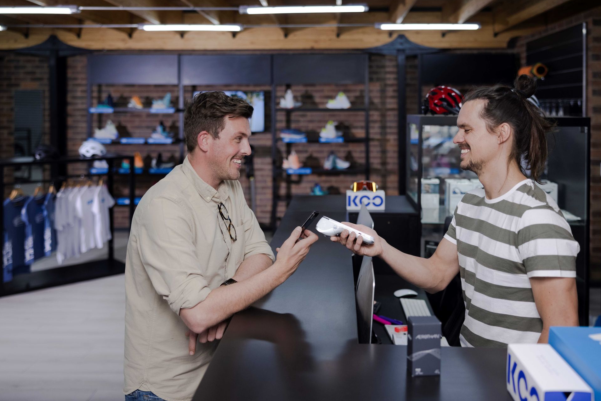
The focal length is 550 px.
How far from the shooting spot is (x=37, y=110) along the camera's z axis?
28.3 ft

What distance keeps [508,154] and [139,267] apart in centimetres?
122

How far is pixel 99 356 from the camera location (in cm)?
386

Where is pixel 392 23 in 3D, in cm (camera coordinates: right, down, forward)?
(111, -213, 667)

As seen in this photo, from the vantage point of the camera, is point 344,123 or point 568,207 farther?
point 344,123

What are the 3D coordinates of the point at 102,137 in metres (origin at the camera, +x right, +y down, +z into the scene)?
(-2.86, -0.91, 8.02)

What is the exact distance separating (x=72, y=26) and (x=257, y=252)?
5.80 m

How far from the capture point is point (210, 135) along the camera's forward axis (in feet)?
6.18

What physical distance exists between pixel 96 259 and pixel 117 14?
3275mm

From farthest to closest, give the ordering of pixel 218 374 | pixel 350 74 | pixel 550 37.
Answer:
pixel 350 74, pixel 550 37, pixel 218 374

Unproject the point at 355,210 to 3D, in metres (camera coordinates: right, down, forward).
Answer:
(0.33, 0.06, 3.31)

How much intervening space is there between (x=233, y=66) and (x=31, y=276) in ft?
13.0

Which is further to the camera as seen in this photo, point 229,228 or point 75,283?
point 75,283

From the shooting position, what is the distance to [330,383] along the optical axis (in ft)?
3.98

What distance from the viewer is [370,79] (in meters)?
8.22

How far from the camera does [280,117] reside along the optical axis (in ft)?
27.2

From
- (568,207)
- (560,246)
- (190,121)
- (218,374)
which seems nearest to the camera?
(218,374)

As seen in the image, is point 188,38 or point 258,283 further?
point 188,38

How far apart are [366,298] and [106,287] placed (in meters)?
4.47

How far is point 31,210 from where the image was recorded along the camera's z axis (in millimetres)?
5342

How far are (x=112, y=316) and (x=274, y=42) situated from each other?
4.79 metres

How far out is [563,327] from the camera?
1127 mm

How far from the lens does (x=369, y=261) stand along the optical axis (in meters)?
1.71
